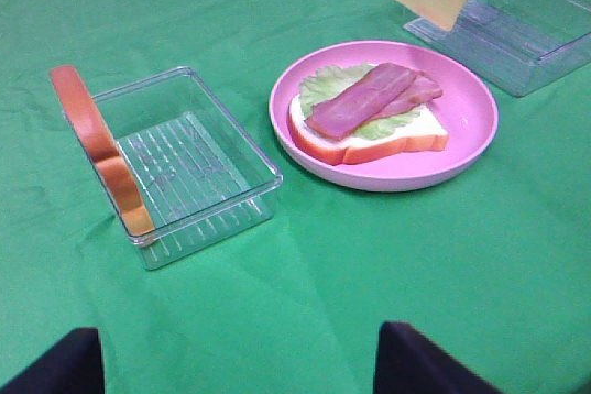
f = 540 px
| forward TCP travel left to the bacon @ column 335, row 118 | 399 mm |
| the bacon @ column 335, row 118 left or right of hand | right |
